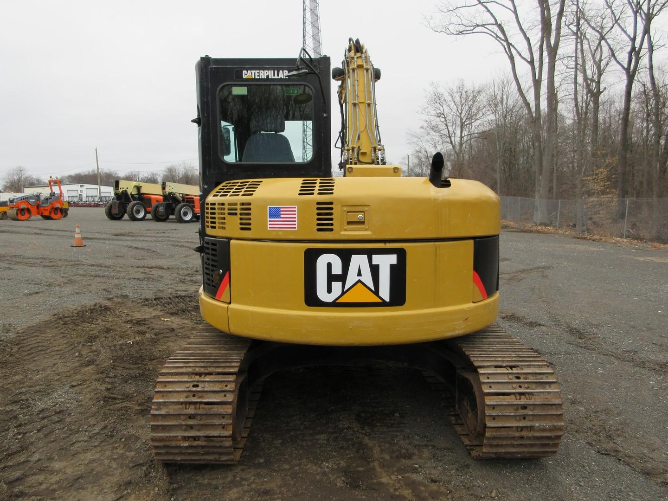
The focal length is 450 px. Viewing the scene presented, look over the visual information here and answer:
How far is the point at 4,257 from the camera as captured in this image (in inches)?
441

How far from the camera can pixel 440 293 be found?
9.16 ft

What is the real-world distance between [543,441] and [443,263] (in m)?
1.17

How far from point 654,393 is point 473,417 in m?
2.05

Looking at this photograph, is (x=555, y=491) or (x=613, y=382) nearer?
(x=555, y=491)

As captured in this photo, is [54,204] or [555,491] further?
[54,204]

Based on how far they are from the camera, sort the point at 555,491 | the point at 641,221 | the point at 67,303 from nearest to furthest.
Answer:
the point at 555,491
the point at 67,303
the point at 641,221

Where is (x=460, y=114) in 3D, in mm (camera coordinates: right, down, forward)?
(11896, -12813, 42469)

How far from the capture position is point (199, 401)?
2611 mm

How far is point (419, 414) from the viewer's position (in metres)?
3.41

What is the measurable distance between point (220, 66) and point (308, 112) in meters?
0.74

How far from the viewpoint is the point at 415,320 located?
2.73 meters

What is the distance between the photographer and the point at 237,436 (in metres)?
2.87

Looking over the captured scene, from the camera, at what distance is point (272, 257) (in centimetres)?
276

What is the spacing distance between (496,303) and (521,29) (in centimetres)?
2515

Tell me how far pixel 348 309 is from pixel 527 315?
15.0 feet

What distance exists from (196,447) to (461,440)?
1.71 metres

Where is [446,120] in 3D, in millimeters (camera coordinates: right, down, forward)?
(10643, -12362, 42875)

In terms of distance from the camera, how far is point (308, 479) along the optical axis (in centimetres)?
262

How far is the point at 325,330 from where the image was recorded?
2.69m

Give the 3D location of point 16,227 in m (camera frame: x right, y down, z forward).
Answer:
(-14.64, -1.08, 20.81)

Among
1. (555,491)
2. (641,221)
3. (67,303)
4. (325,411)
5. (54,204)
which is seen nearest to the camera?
(555,491)
